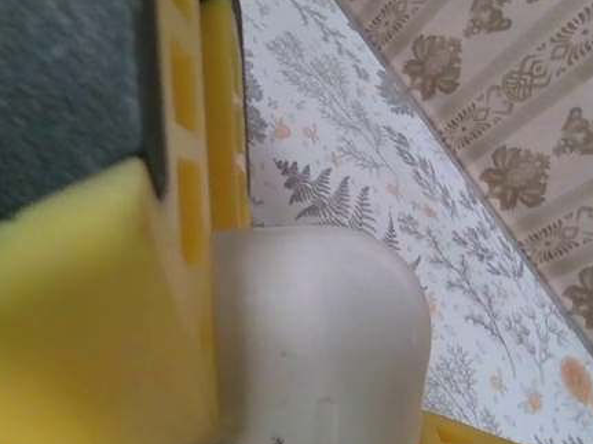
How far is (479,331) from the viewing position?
1.472 ft

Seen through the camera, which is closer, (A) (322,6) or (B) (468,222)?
(B) (468,222)

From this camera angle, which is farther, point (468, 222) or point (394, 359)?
point (468, 222)

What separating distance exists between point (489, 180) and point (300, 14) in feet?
0.836

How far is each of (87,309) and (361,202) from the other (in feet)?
1.354

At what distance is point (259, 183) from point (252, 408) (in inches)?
13.66

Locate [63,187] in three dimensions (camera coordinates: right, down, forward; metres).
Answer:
(-0.018, -0.003, 0.040)

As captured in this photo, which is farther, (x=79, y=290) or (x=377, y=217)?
(x=377, y=217)

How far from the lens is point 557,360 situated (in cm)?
48.3

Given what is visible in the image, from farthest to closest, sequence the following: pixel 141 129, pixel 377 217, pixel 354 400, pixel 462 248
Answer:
pixel 462 248 > pixel 377 217 > pixel 354 400 > pixel 141 129

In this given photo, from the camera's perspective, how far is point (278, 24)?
0.509 m

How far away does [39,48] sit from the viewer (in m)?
0.039

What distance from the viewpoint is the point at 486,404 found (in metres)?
0.414

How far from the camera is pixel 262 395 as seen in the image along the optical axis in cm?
6.0

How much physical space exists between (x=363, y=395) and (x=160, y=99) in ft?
0.130

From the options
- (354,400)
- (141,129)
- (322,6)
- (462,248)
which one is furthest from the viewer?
(322,6)

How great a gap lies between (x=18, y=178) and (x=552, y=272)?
23.09 inches

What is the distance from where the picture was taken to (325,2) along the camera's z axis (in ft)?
1.861

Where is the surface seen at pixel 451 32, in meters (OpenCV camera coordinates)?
(0.153, -0.188, 0.549)

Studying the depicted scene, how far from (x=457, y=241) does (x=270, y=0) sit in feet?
0.940

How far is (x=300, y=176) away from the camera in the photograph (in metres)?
0.428

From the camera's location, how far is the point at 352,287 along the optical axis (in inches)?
2.41

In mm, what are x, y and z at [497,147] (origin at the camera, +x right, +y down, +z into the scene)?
(200, -74, 553)
